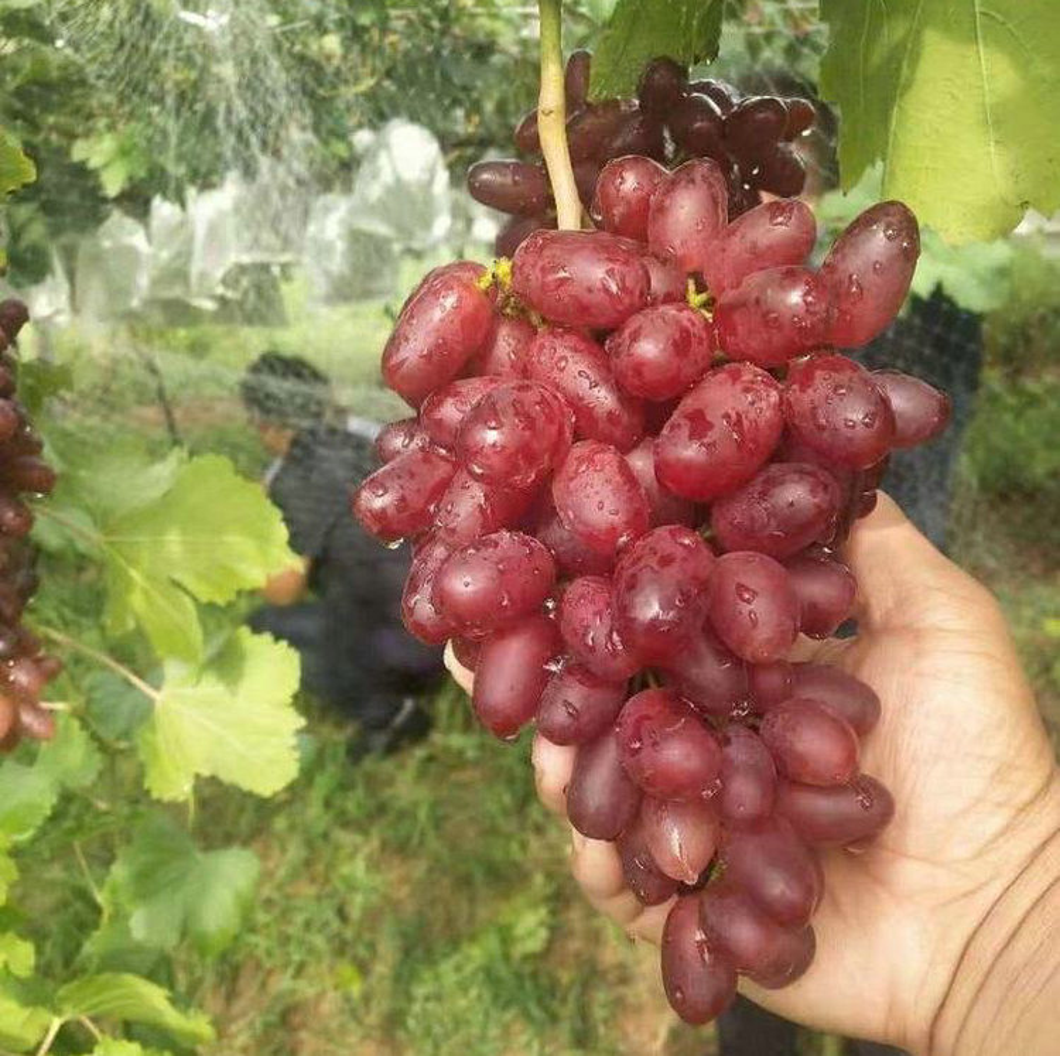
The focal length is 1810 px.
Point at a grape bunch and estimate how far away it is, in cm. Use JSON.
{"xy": [663, 530], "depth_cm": 43.6}
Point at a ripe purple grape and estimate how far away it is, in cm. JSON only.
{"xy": [871, 272], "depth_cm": 44.2}
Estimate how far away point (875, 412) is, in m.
0.434
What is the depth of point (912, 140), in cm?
49.7
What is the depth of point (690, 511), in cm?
45.4
